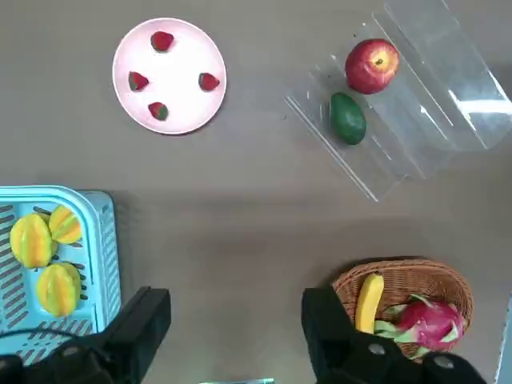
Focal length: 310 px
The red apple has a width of 0.074 m.
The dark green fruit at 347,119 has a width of 0.056 m.
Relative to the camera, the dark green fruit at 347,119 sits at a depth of 0.540 m.
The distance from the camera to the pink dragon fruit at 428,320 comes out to 0.624 m.
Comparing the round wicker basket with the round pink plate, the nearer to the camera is the round pink plate.
